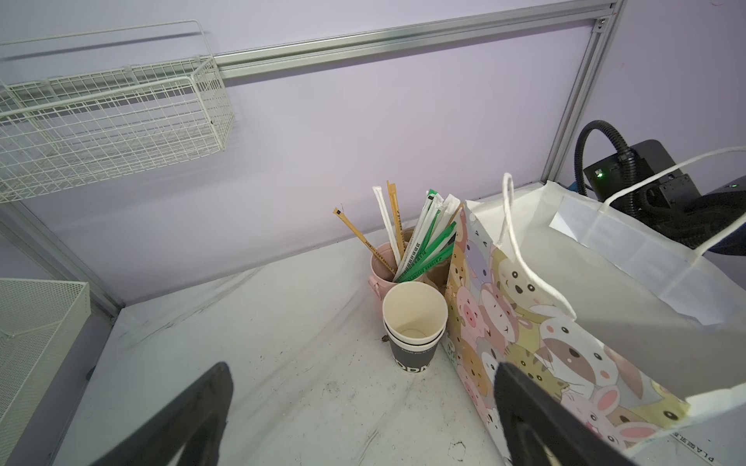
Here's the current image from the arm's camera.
Query: From the wrist camera view, how far is the cartoon-printed paper bag near <545, 343> from the fingertips in inches? No need to be exact. Digits only.
Result: 8
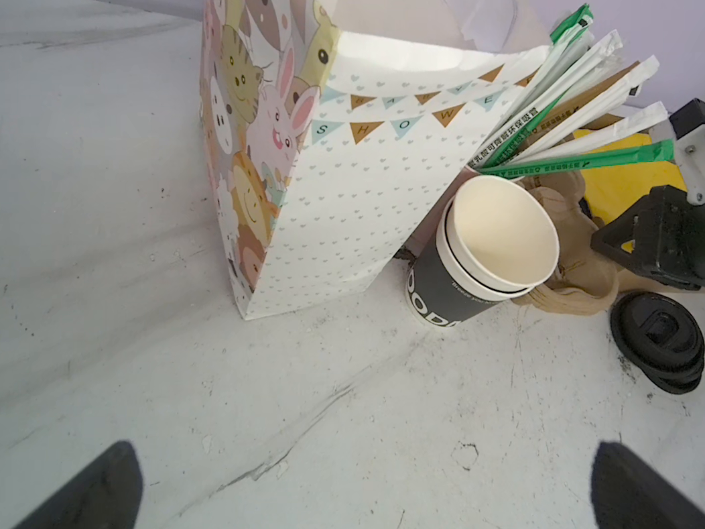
Query: From the wrist camera view, how far is the nested cups near <496, 247> from the fingertips in inches? No need to be exact. Digits only.
Result: 12
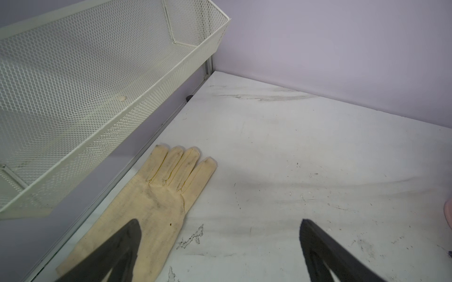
Query: From the wrist camera view, how far is the cream glove near <156, 195> from the fingertips in inches? No need to be exact. Digits only.
Result: 9
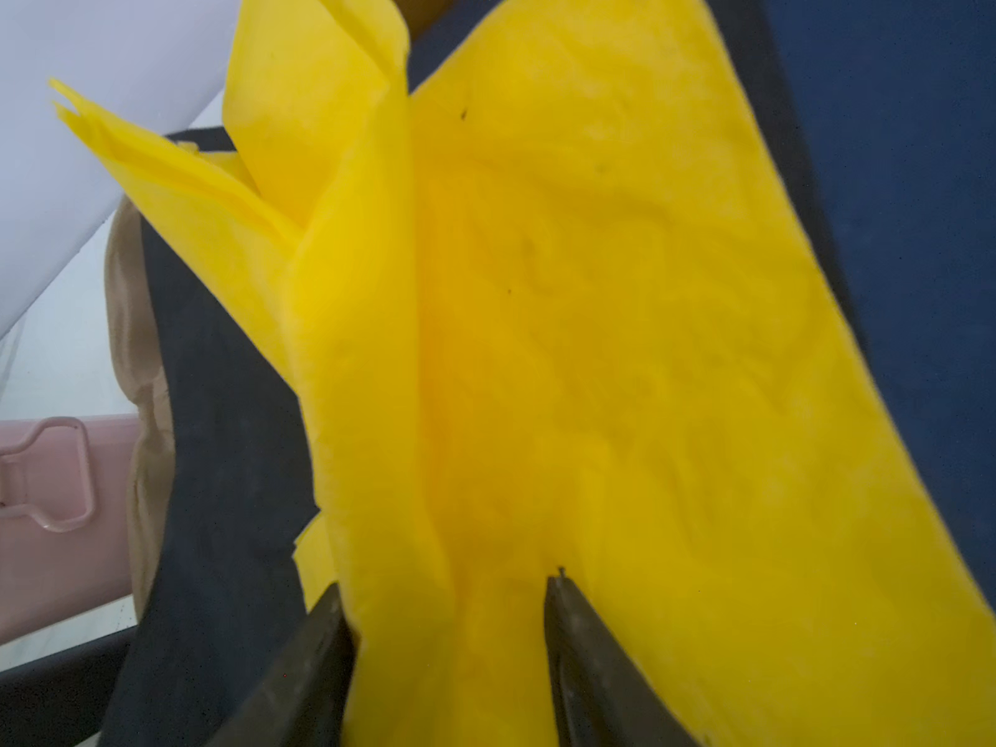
Query: From the wrist camera view, how far is the yellow napkin near <567, 324> from the fingertips in inches? No need to be exact. Digits only.
Result: 3
